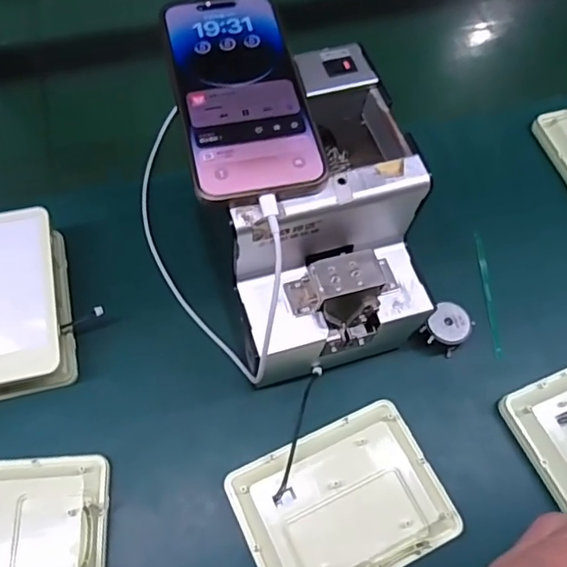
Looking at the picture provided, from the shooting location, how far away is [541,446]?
395 mm

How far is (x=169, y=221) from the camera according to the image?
459 mm

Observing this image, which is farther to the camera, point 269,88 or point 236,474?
point 236,474

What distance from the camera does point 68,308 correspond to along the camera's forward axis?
16.45 inches

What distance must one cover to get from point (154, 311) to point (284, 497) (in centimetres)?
17.1

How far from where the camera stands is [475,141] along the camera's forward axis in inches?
21.41

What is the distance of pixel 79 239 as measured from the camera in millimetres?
447

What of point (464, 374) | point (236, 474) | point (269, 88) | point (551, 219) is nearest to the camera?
point (269, 88)

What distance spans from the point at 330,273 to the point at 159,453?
0.180m

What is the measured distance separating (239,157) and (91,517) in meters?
0.247

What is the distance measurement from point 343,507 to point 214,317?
0.547 feet

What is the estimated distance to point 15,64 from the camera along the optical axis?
574 mm

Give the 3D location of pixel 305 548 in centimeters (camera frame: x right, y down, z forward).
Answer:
(1.3, 17.1, 34.9)

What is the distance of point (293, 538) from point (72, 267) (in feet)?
0.886

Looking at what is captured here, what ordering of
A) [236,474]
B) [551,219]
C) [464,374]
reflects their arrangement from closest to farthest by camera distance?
[236,474] < [464,374] < [551,219]

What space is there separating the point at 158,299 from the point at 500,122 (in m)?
0.380

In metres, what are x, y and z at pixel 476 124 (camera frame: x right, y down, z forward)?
(0.190, -0.158, 0.549)

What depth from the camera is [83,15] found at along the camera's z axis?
2.001 ft

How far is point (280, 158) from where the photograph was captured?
311mm

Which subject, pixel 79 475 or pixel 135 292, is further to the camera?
pixel 135 292

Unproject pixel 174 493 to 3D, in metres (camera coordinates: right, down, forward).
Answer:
(-0.077, 0.146, 0.369)

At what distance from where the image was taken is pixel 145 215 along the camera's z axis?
1.501 ft
